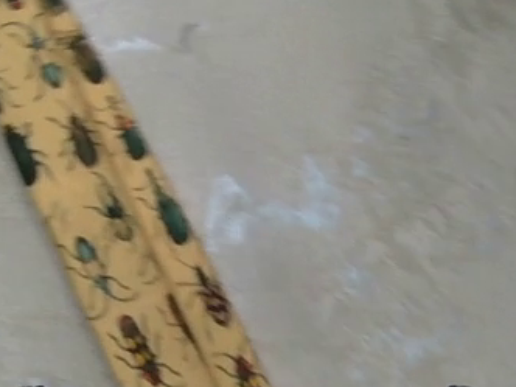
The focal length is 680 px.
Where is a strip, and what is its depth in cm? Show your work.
Pixel: (159, 311)
Endpoints: (55, 241), (170, 186)
Size in the image = sqrt((170 - 55)^2 + (241 - 186)^2) = 127 px
Actual size ≈ 5.1 cm
Depth = focal length * actual size / size in the image = 680 * 5.1 / 127 = 27.3 cm
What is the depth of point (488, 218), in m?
0.305
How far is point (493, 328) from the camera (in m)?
0.304
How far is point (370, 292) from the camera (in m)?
0.296
